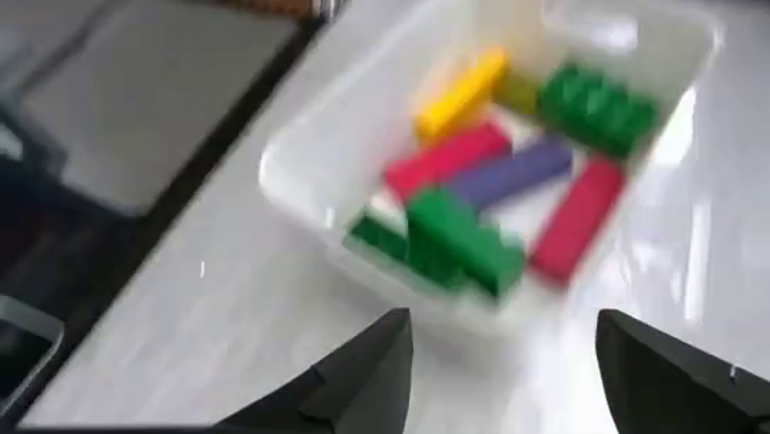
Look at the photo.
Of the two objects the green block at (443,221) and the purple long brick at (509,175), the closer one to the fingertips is the green block.
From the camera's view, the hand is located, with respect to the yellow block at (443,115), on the right.
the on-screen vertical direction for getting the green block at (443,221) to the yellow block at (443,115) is up
